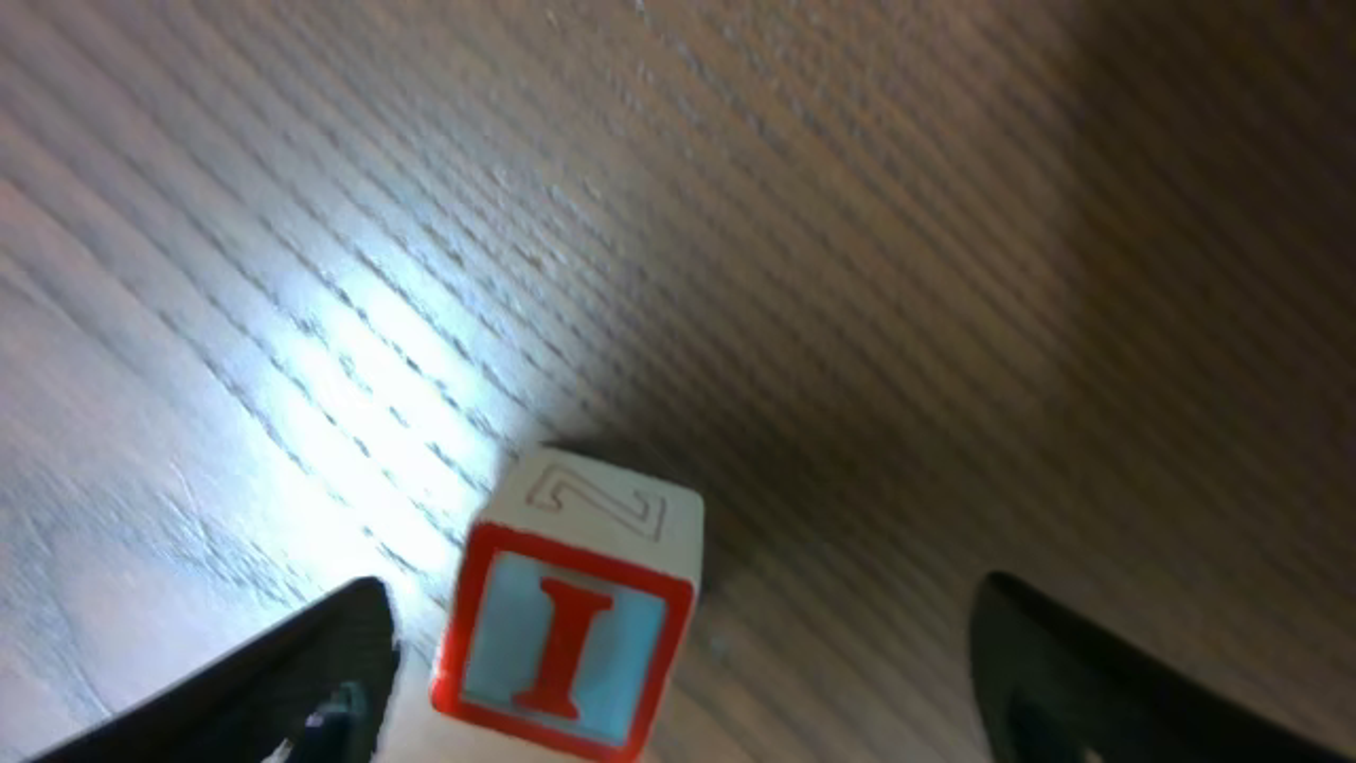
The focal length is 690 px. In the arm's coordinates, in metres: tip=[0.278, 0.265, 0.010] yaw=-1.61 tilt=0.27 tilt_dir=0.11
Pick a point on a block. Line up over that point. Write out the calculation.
Block: pixel (581, 560)
Going straight down, the gripper lands at: (669, 630)
Offset right in the image ≈ -0.011 m
Offset up in the image ≈ 0.013 m
Image right, in the arm's axes = (cos(yaw), sin(yaw)) = (cos(-1.61), sin(-1.61)) = (-0.039, -0.999)
Image up, in the arm's axes = (-sin(yaw), cos(yaw)) = (0.999, -0.039)
Move = offset right × image right + offset up × image up = -0.011 × (-0.039, -0.999) + 0.013 × (0.999, -0.039) = (0.013, 0.010) m
New position = tip + move = (0.278, 0.265) + (0.013, 0.010) = (0.291, 0.275) m
Length of the move = √(0.013² + 0.010²) = 0.016 m
Lined up before moving (within 0.02 m)? 0.016 < 0.02, so yes
